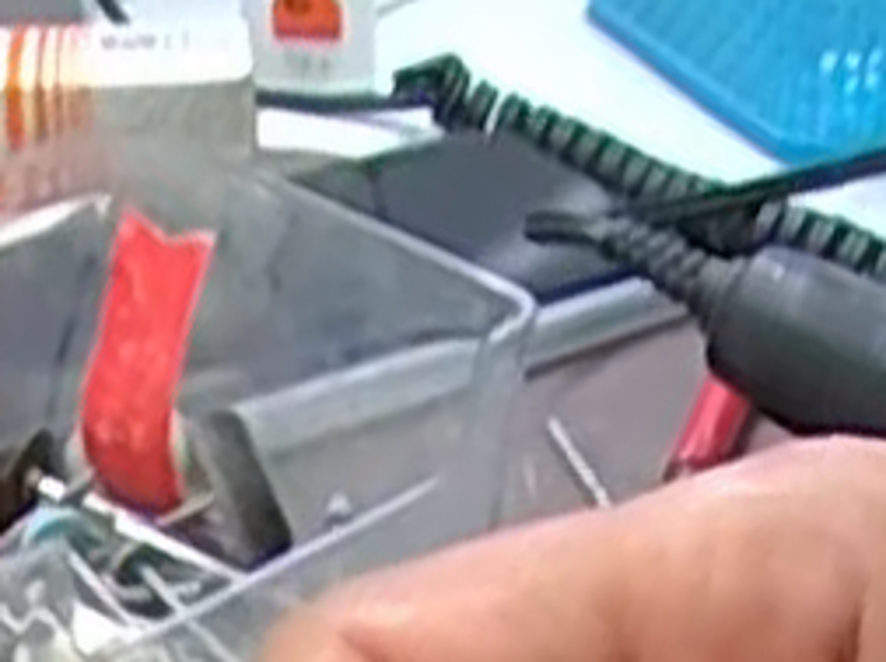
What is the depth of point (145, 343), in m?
0.34
